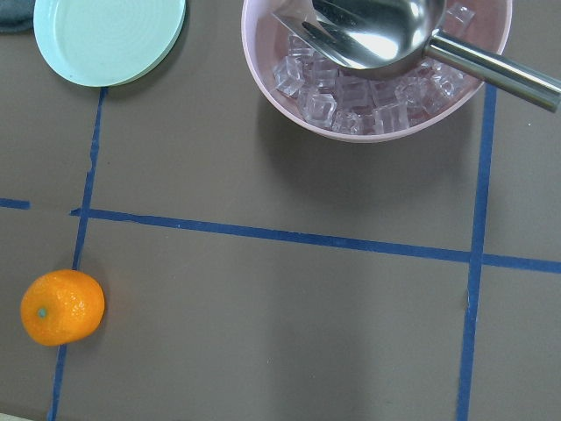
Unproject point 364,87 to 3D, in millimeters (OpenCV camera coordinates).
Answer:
(71, -105, 348)

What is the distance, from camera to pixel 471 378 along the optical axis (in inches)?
14.04

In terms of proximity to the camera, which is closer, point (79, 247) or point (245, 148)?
point (245, 148)

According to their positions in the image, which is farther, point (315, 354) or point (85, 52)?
point (85, 52)

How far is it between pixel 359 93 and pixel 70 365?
1.331 feet

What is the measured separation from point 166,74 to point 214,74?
5.5cm

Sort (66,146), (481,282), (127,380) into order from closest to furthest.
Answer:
(481,282), (127,380), (66,146)

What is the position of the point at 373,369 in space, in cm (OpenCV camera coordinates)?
(8.5, 14.8, 37.3)

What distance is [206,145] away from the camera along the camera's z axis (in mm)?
426

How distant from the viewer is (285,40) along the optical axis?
1.200 feet

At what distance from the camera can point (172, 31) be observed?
0.439m

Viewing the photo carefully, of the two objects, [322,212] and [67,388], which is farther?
[67,388]

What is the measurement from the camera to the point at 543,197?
0.358m

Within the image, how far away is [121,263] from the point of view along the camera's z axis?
433 millimetres

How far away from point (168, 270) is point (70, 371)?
0.155 metres

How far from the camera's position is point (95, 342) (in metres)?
0.430

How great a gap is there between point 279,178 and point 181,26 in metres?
0.197

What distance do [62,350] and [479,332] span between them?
42.1 centimetres

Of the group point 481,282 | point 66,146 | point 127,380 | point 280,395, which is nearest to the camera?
point 481,282

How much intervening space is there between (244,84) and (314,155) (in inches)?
4.20

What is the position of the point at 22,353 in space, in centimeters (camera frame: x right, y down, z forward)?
(-28.7, 16.0, 44.6)

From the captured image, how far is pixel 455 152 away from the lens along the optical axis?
14.80 inches

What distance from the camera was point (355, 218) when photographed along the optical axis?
0.389 meters
